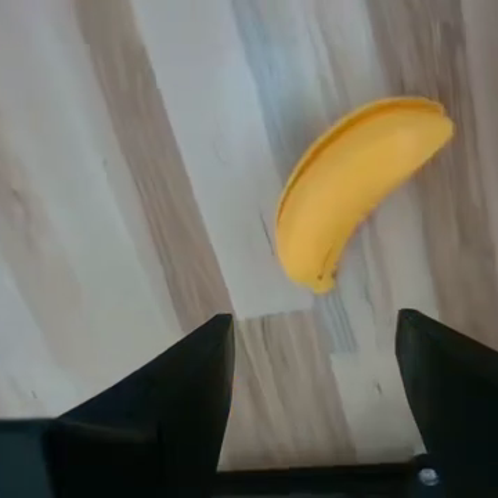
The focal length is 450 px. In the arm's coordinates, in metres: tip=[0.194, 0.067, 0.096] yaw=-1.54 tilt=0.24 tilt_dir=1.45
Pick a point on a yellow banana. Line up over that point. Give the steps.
Yellow banana: pixel (357, 187)
Spot straight below the gripper: (344, 237)
Gap right in the picture ~ 0.005 m
Gap up in the picture ~ 0.022 m
Picture right, in the arm's axes = (cos(yaw), sin(yaw)) = (cos(-1.54), sin(-1.54)) = (0.031, -1.000)
Picture up, in the arm's axes = (-sin(yaw), cos(yaw)) = (1.000, 0.031)
Move = gap right * picture right + gap up * picture up = 0.005 * (0.031, -1.000) + 0.022 * (1.000, 0.031) = (0.022, -0.004) m
Goal = tip + move = (0.194, 0.067) + (0.022, -0.004) = (0.216, 0.063) m
Length of the move = sqrt(0.022**2 + (-0.004)**2) = 0.022 m
Lined up before moving (within 0.02 m)? 0.022 >= 0.02, so no
